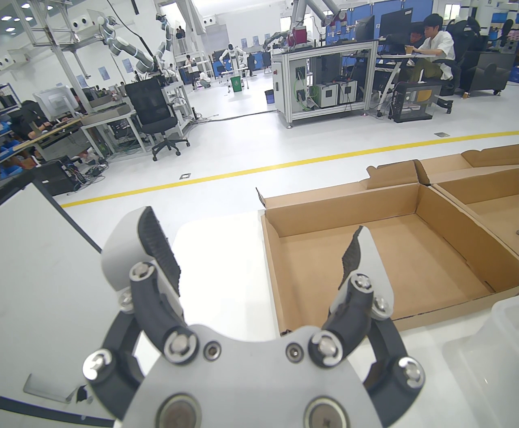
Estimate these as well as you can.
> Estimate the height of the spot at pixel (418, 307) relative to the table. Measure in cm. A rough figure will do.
2 centimetres
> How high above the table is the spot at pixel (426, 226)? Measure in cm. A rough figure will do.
2 centimetres
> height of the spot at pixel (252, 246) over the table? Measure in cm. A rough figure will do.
0 centimetres
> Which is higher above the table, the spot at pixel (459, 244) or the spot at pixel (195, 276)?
The spot at pixel (459, 244)
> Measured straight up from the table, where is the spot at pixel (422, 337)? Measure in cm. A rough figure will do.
2 centimetres
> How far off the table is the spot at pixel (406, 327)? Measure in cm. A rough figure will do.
2 centimetres
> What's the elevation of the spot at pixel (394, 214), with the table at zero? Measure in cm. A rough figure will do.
2 centimetres
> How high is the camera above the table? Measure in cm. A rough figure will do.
32 centimetres
